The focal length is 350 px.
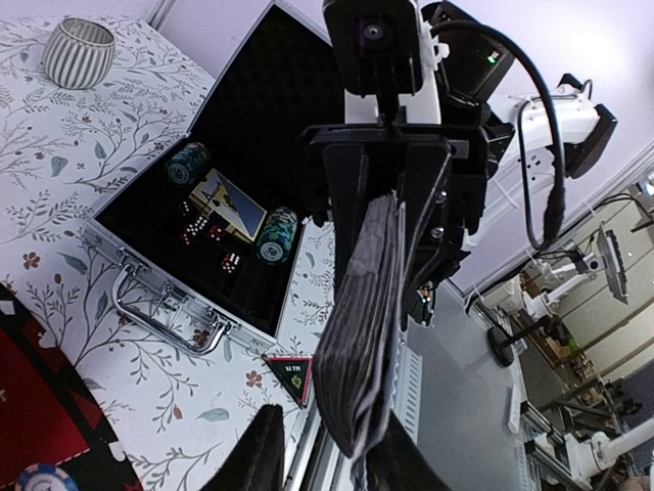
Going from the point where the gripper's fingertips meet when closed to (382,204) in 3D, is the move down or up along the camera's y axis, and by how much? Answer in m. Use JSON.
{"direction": "up", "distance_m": 0.066}

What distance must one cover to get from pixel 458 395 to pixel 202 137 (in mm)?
558

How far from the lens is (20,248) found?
0.701 feet

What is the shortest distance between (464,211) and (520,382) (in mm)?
836

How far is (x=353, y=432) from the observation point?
0.069 metres

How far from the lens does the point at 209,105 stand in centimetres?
38.5

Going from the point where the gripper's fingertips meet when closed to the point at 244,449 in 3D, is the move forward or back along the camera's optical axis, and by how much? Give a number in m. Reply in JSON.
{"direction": "back", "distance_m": 0.026}

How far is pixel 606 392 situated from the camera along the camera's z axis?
2.277 m

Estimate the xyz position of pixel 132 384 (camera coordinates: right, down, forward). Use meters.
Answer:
(-0.148, 0.110, 0.225)

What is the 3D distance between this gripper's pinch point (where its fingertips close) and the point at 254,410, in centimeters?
22.5

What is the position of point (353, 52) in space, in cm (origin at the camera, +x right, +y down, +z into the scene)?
(1.2, -7.7, 12.8)

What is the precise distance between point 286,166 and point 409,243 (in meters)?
0.325

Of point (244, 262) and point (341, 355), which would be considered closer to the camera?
point (341, 355)

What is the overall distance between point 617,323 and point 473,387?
4373 millimetres

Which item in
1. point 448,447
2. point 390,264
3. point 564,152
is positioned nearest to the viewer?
point 390,264

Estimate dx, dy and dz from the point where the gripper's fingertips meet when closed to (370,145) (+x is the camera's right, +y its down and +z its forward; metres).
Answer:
(0.021, -0.097, 0.066)

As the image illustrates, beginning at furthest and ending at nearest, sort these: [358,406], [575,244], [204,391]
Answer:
[575,244] → [204,391] → [358,406]

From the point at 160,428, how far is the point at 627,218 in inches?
137.80

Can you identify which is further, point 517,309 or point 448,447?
point 517,309

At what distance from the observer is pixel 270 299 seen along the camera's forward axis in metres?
0.361

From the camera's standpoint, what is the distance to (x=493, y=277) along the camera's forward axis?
76.9 centimetres

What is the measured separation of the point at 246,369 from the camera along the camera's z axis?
0.308 meters

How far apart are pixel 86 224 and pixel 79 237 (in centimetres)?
2.5

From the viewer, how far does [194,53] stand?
0.693 metres

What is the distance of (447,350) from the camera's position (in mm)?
593

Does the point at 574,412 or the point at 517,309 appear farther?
the point at 574,412

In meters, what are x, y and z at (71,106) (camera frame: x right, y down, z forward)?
(-0.319, -0.169, 0.336)
